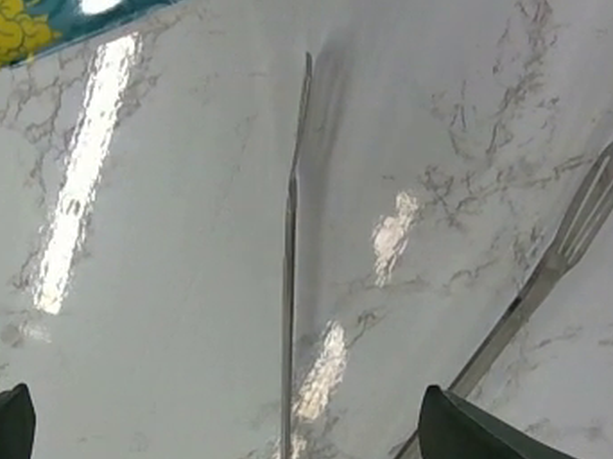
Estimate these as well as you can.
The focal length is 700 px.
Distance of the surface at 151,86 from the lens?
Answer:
The camera is 31.8 cm from the surface at 151,86.
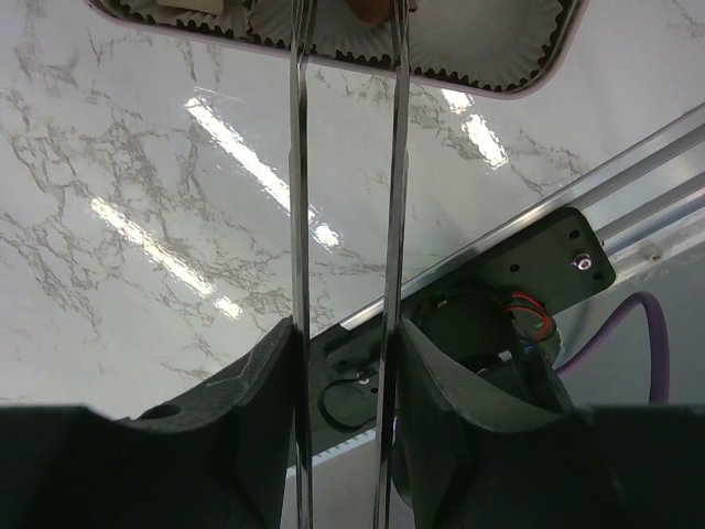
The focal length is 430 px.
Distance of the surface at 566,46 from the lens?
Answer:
The camera is 15.9 cm from the surface at 566,46.
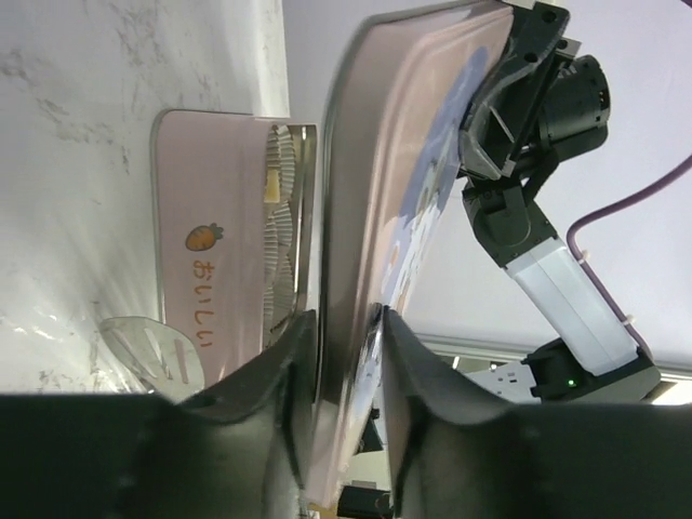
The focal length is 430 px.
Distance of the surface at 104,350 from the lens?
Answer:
The camera is 18.8 cm from the surface at 104,350.
